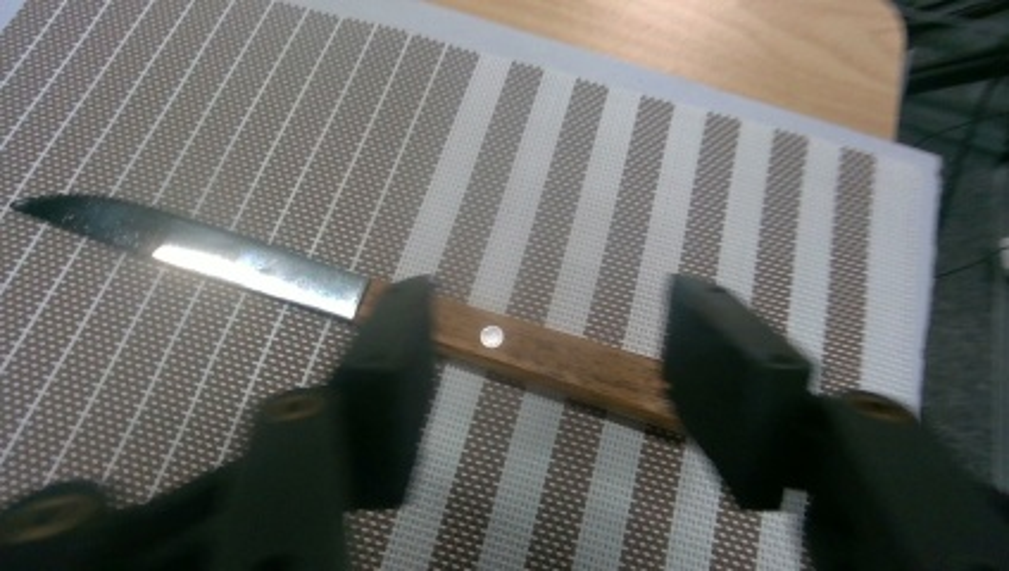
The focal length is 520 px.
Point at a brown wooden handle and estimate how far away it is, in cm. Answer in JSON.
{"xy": [608, 377], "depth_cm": 12.8}
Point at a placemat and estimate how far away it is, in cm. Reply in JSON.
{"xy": [410, 155], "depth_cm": 16.1}
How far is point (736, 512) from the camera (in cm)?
13.3
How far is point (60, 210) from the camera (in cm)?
15.0
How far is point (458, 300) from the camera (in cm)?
14.7
